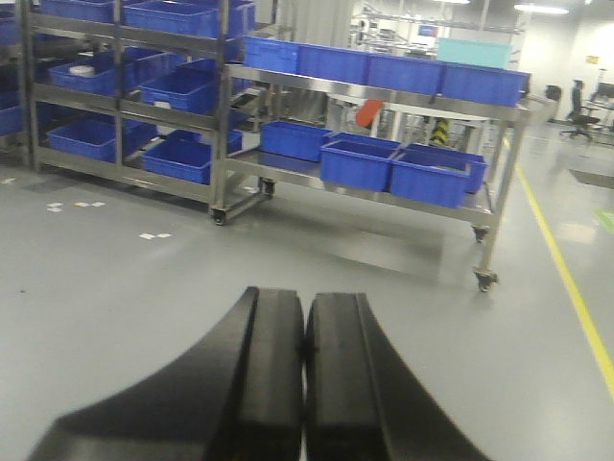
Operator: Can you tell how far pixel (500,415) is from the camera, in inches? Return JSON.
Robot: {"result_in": 60.8}
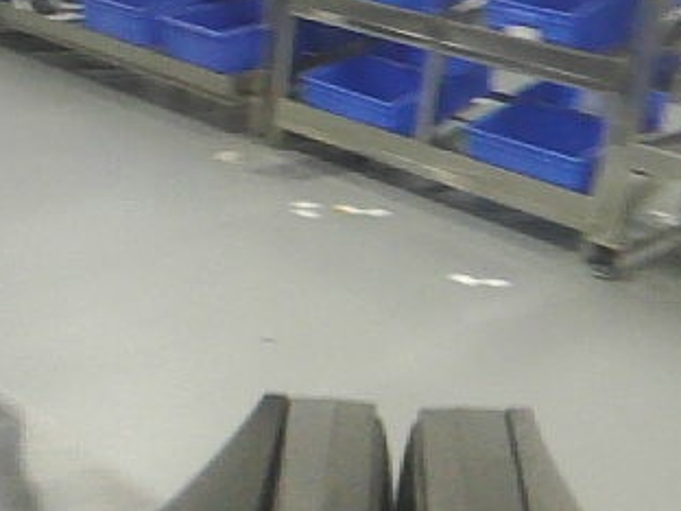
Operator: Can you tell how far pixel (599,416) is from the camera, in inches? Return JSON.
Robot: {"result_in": 83.5}
